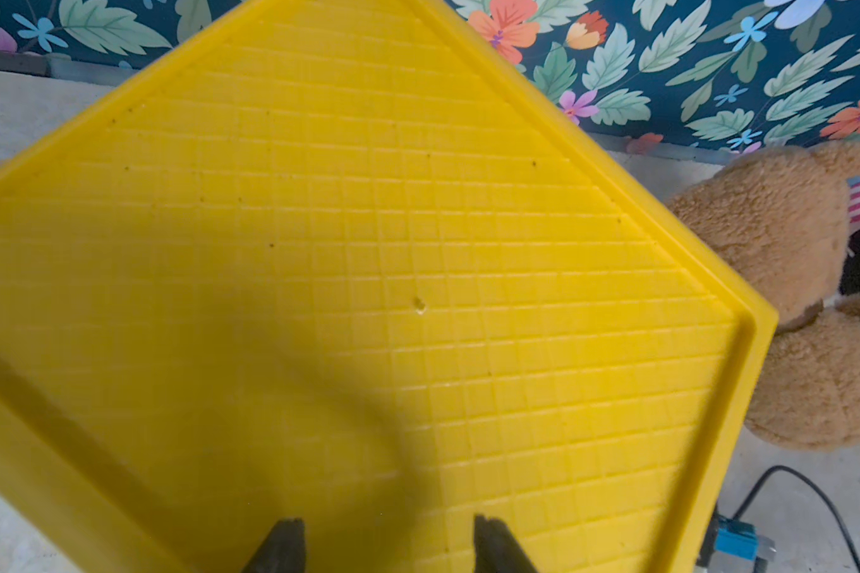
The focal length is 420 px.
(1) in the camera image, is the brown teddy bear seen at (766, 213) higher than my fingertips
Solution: Yes.
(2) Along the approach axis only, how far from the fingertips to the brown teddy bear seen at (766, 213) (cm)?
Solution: About 25.1 cm.
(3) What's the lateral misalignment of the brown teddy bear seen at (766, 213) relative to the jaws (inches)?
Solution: Around 11.1 in to the right.
